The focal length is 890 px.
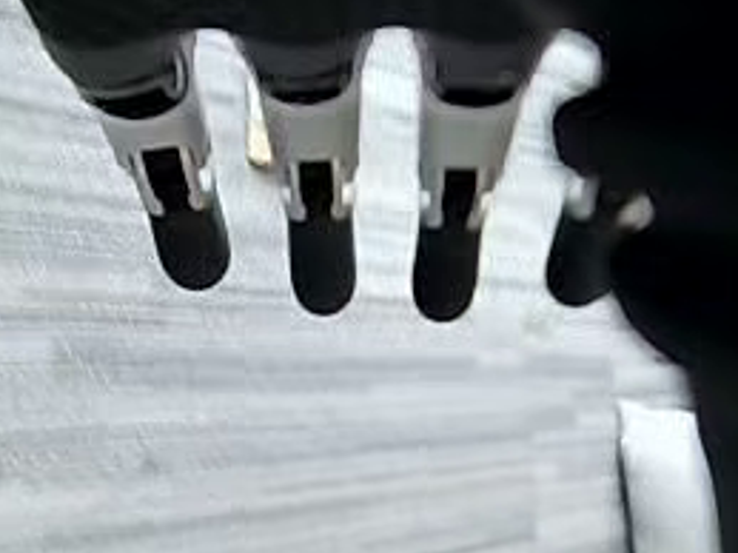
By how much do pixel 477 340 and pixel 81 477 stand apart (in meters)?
0.49

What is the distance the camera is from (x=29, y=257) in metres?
0.71

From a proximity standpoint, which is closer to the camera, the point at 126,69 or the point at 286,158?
the point at 126,69

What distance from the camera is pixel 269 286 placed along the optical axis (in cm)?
85.7

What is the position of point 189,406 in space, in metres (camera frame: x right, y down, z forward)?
(-0.150, 0.110, 0.777)

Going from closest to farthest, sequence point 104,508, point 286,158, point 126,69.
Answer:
point 126,69 → point 286,158 → point 104,508

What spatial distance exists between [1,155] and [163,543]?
0.31m

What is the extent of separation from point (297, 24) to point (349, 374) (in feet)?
2.65

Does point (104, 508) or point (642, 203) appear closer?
point (642, 203)

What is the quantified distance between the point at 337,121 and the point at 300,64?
0.04 meters

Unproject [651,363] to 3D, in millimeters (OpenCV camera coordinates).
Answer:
(414, 125, 1308)

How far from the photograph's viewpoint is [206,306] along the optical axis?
0.81m

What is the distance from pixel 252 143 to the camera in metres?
0.87

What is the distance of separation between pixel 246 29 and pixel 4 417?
0.63 meters

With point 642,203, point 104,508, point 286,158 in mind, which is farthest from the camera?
point 104,508

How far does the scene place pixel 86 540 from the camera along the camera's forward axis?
697 mm

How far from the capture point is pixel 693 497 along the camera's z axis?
112.0cm

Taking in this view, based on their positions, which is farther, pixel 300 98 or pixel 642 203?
pixel 300 98

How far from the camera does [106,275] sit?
0.75 metres

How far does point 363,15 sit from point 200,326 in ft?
2.34

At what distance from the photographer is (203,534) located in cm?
76.2

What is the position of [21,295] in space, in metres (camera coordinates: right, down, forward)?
(-0.251, 0.018, 0.703)

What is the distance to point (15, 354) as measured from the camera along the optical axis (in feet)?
2.27
